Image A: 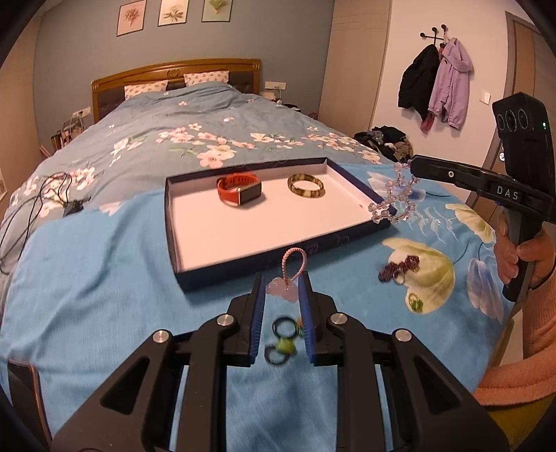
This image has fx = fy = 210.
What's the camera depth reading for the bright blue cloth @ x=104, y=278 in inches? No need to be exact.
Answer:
7 in, roughly.
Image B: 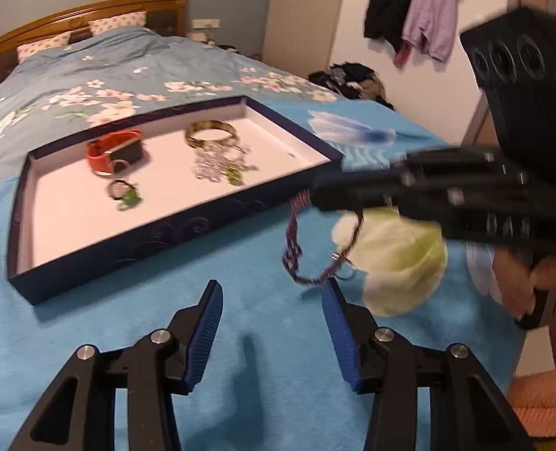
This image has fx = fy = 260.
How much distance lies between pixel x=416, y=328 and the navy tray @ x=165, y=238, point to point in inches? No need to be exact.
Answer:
The distance is about 7 in.
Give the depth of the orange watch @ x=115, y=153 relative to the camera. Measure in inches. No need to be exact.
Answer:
It's about 8 in away.
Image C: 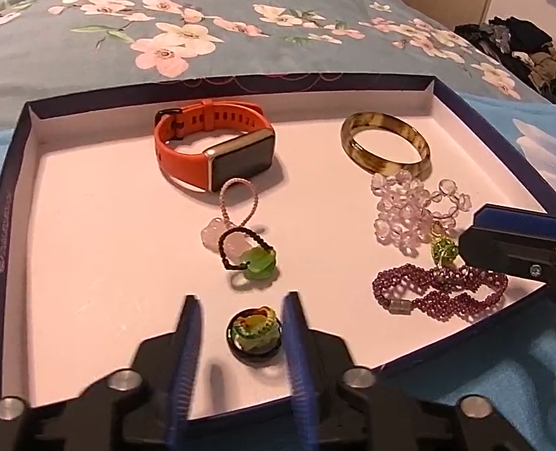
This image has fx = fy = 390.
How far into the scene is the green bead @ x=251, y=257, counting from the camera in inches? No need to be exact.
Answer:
Close to 7 in.
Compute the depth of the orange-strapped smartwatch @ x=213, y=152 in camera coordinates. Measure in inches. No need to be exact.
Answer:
Close to 7 in.
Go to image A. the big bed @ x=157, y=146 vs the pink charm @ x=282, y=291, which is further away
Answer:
The farther one is the big bed.
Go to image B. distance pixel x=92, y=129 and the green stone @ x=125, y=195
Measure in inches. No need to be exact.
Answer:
Around 5 in, point to point.
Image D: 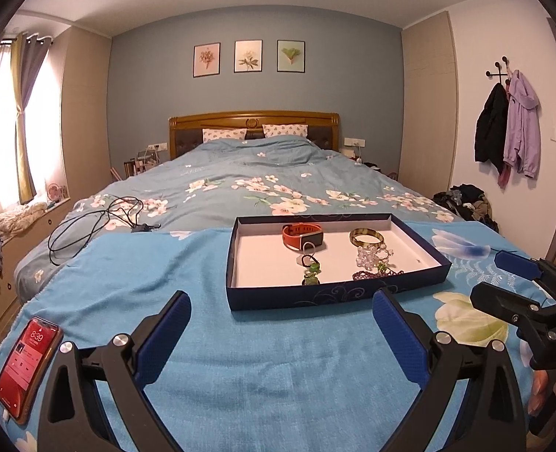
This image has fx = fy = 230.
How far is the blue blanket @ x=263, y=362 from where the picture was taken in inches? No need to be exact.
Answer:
Around 7 in.
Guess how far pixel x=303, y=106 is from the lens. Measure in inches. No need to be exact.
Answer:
85 in from the camera.
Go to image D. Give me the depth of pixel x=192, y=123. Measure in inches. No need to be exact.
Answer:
It's about 82 in away.
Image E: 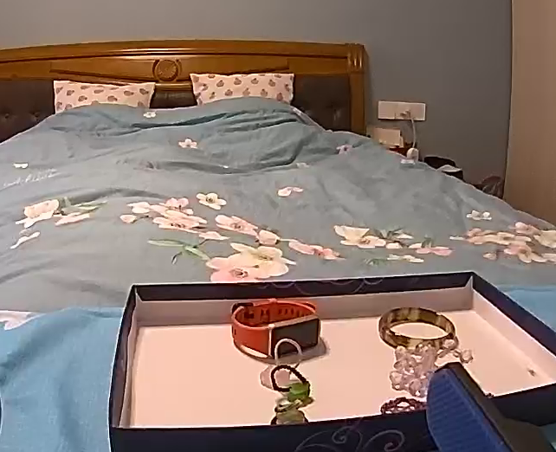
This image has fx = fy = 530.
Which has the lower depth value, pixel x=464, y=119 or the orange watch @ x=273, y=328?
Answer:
The orange watch @ x=273, y=328 is nearer the lens.
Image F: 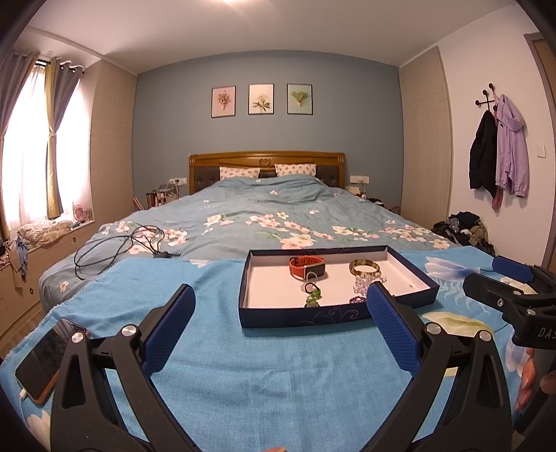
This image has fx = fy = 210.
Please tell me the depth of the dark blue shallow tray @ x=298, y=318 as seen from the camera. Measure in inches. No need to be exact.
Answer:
The camera is 10 in from the dark blue shallow tray @ x=298, y=318.
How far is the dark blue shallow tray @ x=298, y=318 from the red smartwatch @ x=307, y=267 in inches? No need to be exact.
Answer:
My estimate is 5 in.
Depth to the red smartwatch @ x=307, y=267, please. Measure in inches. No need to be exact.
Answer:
Estimated at 14 in.
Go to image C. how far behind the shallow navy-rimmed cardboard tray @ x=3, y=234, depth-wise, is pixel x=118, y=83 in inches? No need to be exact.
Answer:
Something like 9 in.
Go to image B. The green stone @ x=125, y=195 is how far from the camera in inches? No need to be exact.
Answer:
Roughly 8 in.
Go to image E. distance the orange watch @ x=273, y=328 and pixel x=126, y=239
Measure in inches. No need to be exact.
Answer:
I'd say 16 in.
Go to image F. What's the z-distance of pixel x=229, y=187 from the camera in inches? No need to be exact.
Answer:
Around 79 in.
